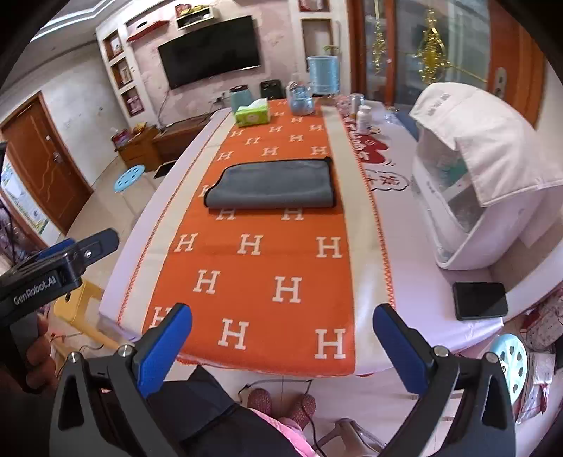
Between the spot at (282, 316) and the spot at (280, 116), the greater distance from the camera belongs to the spot at (280, 116).
The estimated depth of the spot at (150, 154) from the camera is 2.069m.
A string stretched from the spot at (432, 105) to the spot at (399, 186) would measure 0.245m.
The camera sees the spot at (399, 186) at a depth of 0.473m.
The z-distance from the camera to the spot at (149, 299) is 0.361m.
For the spot at (327, 164) versus the spot at (432, 105), closer to the camera is the spot at (432, 105).
A string stretched from the spot at (280, 116) to the spot at (149, 299) would measure 0.825m.
